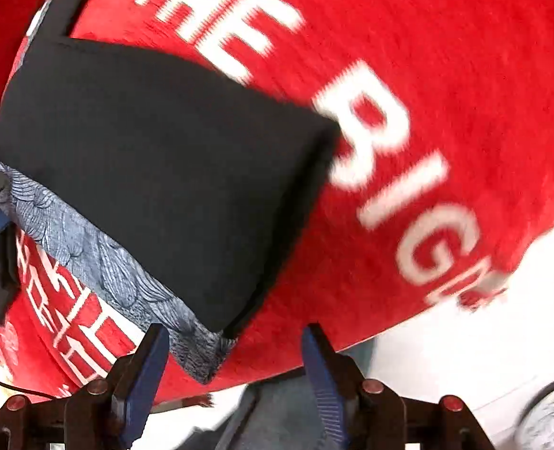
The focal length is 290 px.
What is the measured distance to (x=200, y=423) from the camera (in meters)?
0.850

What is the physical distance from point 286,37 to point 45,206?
0.166 metres

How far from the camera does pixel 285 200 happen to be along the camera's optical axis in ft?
0.333

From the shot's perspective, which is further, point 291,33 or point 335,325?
point 335,325

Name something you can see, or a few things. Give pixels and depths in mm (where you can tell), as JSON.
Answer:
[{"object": "grey band", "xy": [108, 255]}, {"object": "pants", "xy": [156, 160], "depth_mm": 112}, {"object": "red blanket", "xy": [432, 51], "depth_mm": 75}]

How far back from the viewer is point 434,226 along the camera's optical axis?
92 mm

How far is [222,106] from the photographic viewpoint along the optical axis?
0.102m

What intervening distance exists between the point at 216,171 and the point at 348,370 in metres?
0.082

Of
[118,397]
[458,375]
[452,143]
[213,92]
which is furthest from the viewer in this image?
[458,375]

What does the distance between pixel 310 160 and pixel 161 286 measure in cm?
8.3

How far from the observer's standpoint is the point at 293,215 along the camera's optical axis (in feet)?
0.342

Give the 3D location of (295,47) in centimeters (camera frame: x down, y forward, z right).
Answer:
(-6.4, 9.1, 0.9)

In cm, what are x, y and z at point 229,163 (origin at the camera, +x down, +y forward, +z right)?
(-2.2, 10.4, -1.7)

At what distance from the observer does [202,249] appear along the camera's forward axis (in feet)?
0.362

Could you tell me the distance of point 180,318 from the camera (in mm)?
122

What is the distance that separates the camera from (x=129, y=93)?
111mm

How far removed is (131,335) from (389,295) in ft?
0.498

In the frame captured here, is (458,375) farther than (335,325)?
Yes
